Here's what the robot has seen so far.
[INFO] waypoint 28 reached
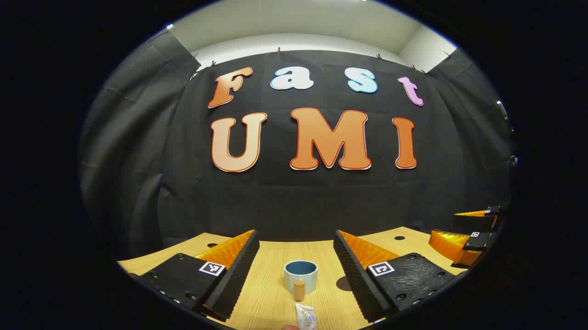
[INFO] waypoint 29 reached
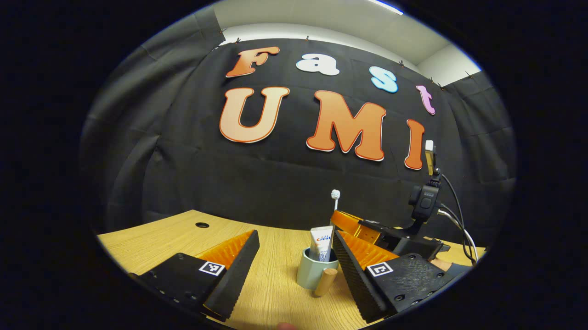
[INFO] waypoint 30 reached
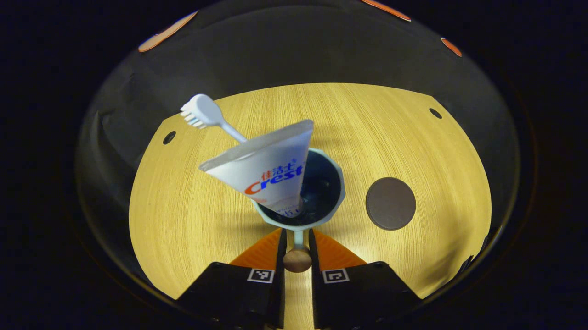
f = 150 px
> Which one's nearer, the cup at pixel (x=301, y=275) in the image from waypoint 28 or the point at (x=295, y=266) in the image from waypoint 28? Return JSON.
{"result": "cup at pixel (x=301, y=275) in the image from waypoint 28"}
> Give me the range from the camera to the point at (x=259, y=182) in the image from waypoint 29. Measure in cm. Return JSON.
{"result_cm": 59.8}
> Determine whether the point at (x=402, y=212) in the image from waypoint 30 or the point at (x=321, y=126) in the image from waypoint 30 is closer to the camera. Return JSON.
{"result": "point at (x=402, y=212) in the image from waypoint 30"}
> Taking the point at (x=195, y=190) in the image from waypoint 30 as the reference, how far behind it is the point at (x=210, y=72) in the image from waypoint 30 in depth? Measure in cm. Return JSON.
{"result_cm": 4.6}
